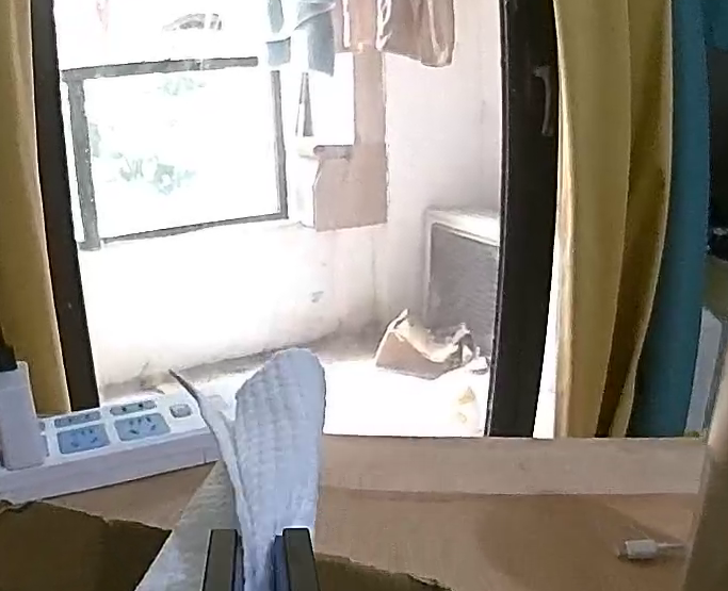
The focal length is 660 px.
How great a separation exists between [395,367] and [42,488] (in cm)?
204.5

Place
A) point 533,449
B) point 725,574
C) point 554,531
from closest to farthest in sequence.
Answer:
1. point 725,574
2. point 554,531
3. point 533,449

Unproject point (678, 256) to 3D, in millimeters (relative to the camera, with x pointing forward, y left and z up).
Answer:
(946, -493, 72)

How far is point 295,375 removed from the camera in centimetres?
17.2

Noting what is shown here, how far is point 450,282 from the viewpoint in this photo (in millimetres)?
2547

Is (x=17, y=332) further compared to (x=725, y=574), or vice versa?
(x=17, y=332)

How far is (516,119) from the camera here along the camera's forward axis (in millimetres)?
1140

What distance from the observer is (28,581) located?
10.53 inches

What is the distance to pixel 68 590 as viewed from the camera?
0.26 m

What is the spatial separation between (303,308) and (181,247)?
0.54 meters

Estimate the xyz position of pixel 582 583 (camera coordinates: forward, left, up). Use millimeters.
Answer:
(312, -121, -147)

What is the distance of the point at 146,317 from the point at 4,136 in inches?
71.70

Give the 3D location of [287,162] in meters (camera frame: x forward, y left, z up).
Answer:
(2.409, 0.275, 0.498)

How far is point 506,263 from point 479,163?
1.39 metres

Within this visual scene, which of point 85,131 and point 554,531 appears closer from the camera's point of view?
point 554,531

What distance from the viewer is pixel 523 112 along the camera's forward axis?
1.13 metres

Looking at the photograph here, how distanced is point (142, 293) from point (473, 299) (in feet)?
3.97

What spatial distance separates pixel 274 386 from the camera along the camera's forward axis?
167mm

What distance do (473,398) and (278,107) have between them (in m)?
1.24

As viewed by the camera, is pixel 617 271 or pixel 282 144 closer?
pixel 617 271

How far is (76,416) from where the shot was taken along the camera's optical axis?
433 mm

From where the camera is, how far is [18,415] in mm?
357

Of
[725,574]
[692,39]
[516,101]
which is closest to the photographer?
[725,574]
